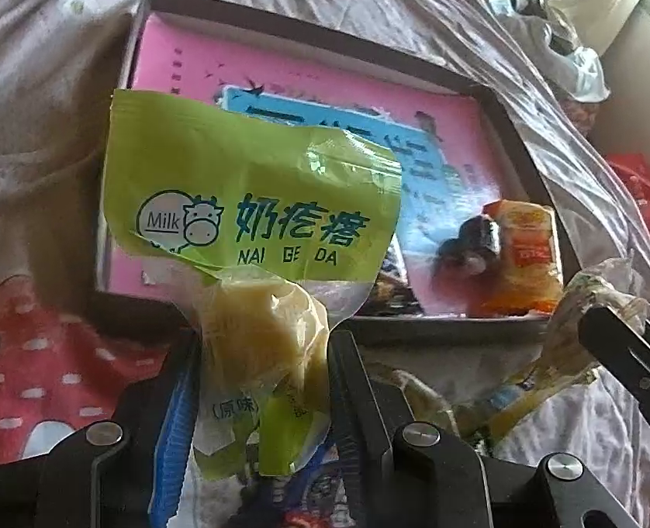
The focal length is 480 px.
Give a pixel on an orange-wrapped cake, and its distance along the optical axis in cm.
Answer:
(523, 260), 27.4 cm

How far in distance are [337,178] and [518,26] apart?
148.4 cm

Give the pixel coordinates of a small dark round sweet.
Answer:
(472,244)

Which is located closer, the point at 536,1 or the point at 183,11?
the point at 183,11

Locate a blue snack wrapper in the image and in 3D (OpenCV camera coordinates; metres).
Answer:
(317, 527), at (0.000, 0.103, 0.168)

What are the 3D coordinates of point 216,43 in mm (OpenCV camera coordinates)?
(-73, -152, 299)

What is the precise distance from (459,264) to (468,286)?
15mm

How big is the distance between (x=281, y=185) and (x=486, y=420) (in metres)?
0.19

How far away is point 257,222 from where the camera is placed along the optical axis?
0.11 m

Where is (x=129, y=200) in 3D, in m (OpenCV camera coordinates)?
(-0.042, -0.013, 0.096)

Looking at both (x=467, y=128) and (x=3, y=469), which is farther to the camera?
(x=467, y=128)

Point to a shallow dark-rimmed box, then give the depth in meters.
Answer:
[154, 0], 0.270 meters

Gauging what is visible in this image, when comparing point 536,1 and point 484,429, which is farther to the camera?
point 536,1

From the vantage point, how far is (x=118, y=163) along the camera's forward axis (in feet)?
0.31

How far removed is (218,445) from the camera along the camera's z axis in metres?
0.11

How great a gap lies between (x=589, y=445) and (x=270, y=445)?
0.26 m

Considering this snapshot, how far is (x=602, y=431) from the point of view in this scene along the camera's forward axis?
28.3 cm

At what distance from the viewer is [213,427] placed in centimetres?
10.8

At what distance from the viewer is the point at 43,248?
0.18 metres

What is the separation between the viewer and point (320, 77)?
332mm

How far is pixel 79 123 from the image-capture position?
0.21 metres

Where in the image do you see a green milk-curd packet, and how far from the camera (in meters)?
(255, 194), 0.105 meters
